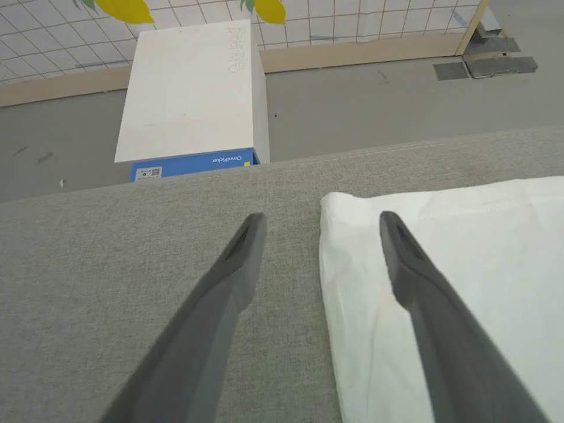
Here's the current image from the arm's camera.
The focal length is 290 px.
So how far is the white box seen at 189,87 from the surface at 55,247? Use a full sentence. A straight line from the white box seen at 189,87 to the surface at 55,247 would be 0.375 m long.
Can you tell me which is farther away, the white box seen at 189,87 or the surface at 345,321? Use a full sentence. In terms of distance to the camera, between the white box seen at 189,87 and the surface at 345,321 the larger belongs to the white box seen at 189,87.
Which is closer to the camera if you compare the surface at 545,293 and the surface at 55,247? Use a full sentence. The surface at 545,293 and the surface at 55,247 differ in depth, and the closer of them is the surface at 545,293.
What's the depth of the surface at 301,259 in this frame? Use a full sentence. Measured from the camera, the surface at 301,259 is 0.159 m away.
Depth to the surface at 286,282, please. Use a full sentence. From the lens, the surface at 286,282 is about 0.155 m away.
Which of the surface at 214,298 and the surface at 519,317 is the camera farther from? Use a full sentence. Comparing how far the surface at 214,298 and the surface at 519,317 are from the camera, the farther is the surface at 519,317.
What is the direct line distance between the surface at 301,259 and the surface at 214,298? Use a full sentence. The distance separating the surface at 301,259 and the surface at 214,298 is roughly 0.086 m.
